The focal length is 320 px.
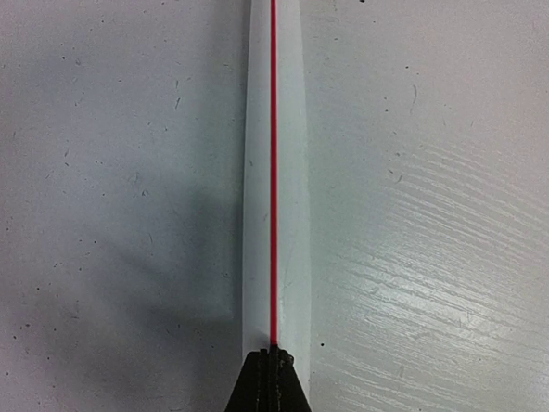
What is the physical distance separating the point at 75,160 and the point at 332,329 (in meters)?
0.155

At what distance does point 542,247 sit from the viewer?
0.113 m

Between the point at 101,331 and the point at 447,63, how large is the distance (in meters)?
0.221

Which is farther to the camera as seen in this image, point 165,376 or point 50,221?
point 50,221

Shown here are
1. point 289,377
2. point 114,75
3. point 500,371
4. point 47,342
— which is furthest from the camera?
point 114,75

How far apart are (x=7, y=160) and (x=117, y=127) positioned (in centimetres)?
9.6

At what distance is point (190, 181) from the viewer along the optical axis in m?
0.139

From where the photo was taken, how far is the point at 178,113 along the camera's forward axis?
147mm

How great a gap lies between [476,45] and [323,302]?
0.527ft

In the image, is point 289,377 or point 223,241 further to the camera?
point 223,241

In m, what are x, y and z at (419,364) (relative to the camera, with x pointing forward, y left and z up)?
(0.111, -0.061, -0.066)

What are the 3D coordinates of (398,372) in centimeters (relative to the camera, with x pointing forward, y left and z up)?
(11.2, -5.1, -6.9)

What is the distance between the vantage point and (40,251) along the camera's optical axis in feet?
0.463

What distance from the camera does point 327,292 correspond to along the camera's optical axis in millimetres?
123

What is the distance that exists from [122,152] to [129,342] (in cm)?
9.3

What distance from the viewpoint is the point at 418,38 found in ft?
0.466

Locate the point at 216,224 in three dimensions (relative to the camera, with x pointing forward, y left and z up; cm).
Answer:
(13.4, 2.5, -0.8)

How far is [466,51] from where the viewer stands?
0.138 metres

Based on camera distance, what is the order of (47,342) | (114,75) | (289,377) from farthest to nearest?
(114,75), (47,342), (289,377)

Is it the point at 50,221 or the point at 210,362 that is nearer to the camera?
the point at 210,362

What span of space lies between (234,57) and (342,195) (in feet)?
0.296

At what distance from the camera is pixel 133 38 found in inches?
6.42

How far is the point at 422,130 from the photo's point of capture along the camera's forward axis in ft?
0.431
